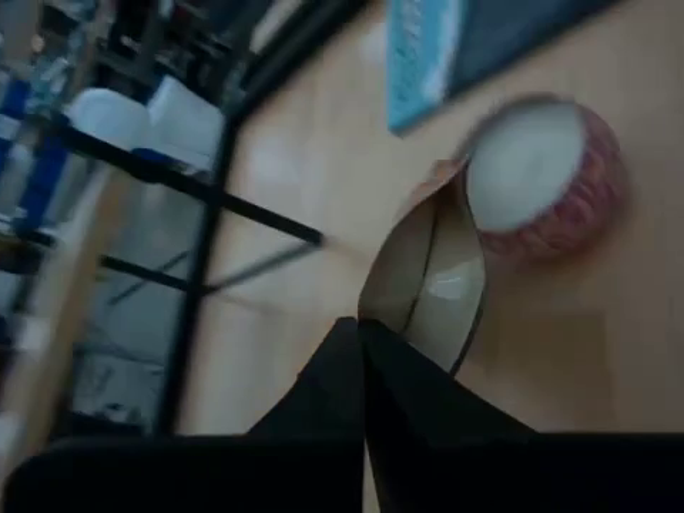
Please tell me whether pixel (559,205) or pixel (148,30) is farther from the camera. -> Pixel (148,30)
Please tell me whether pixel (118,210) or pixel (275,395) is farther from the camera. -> Pixel (275,395)
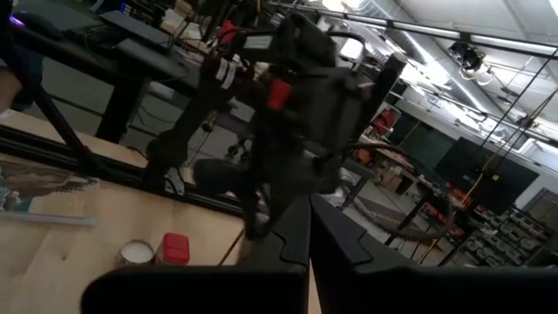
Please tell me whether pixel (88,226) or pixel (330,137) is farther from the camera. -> Pixel (88,226)
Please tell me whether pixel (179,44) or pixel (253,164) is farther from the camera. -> Pixel (179,44)
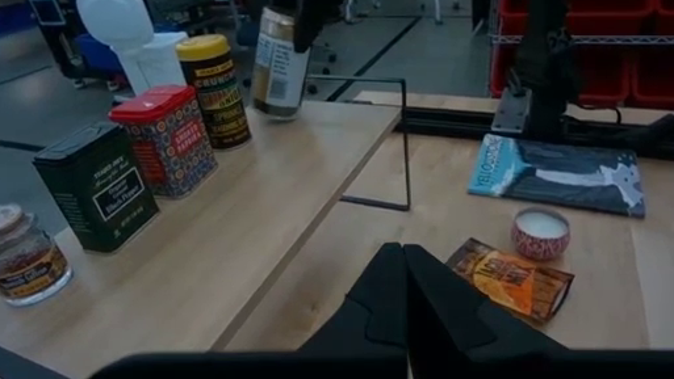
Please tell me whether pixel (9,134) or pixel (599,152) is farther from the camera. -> Pixel (9,134)
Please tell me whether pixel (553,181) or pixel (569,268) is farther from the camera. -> Pixel (553,181)
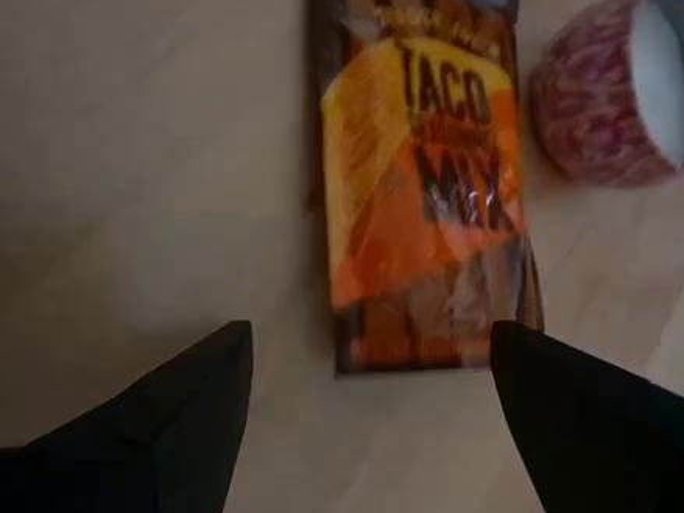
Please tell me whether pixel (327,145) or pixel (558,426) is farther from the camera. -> Pixel (327,145)
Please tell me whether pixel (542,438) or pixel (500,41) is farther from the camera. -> Pixel (500,41)
